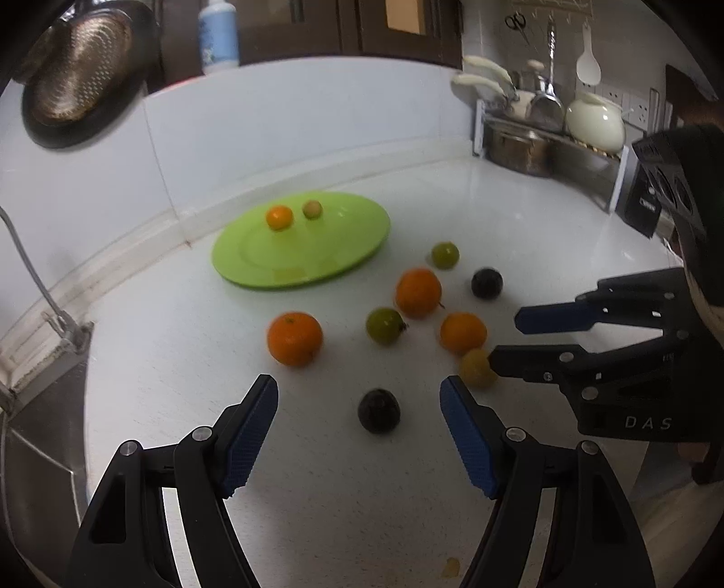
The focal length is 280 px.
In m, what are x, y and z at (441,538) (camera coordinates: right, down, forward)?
(0.046, 0.129, 0.109)

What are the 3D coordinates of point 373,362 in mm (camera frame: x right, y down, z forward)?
(11, 41, 202)

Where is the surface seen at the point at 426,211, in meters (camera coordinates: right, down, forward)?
(0.099, -0.138, 0.378)

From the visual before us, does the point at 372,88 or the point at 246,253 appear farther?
the point at 372,88

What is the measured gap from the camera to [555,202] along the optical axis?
1.389 ft

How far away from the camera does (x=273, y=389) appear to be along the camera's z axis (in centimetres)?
10.9

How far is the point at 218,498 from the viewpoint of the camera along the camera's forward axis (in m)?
0.050

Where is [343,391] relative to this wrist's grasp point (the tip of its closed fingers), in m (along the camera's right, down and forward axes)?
(-0.010, 0.024, 0.055)

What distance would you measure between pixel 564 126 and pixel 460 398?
714 mm

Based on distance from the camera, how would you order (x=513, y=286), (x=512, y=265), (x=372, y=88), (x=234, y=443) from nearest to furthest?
(x=234, y=443) < (x=513, y=286) < (x=512, y=265) < (x=372, y=88)

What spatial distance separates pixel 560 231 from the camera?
338mm

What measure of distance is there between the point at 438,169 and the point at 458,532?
0.608 metres

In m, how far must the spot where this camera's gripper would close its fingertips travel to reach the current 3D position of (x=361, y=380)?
0.064

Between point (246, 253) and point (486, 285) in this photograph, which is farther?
point (246, 253)

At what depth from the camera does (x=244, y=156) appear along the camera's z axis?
0.361 meters

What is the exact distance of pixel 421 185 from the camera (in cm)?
45.8

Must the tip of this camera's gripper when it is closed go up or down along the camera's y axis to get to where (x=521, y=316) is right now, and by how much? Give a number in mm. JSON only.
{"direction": "up", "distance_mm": 28}

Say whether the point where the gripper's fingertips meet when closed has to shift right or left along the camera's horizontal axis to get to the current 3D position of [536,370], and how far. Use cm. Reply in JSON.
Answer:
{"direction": "right", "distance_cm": 8.5}

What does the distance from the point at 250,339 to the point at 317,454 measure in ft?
0.384

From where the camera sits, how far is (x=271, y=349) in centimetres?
18.7

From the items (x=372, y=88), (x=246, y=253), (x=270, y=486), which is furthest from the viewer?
(x=372, y=88)

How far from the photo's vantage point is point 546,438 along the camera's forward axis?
0.141 m

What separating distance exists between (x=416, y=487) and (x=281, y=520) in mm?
82

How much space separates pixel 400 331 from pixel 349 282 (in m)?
0.090

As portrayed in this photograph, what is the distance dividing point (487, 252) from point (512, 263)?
33 mm

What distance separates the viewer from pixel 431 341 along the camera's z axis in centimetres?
21.3
